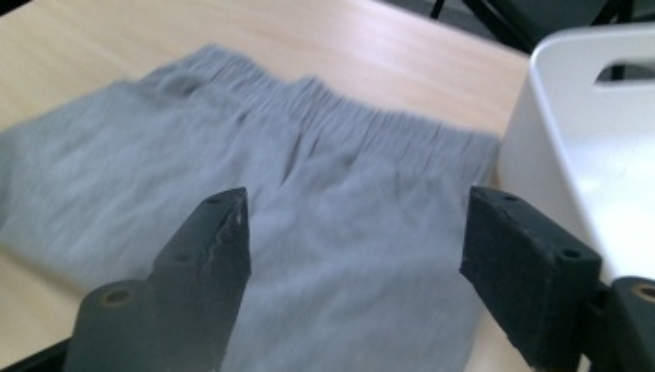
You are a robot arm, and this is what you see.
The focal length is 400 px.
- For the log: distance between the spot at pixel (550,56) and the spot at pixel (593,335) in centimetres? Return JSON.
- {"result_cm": 22.2}
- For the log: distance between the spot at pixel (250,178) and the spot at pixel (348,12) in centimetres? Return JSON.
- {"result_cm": 22.4}
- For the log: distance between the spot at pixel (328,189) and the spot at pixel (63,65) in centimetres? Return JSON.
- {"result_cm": 29.9}
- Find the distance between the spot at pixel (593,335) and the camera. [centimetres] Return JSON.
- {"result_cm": 6.7}
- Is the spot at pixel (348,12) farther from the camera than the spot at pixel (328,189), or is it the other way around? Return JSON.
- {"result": "spot at pixel (348,12)"}
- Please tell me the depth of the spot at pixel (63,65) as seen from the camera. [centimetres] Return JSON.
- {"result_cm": 38.7}
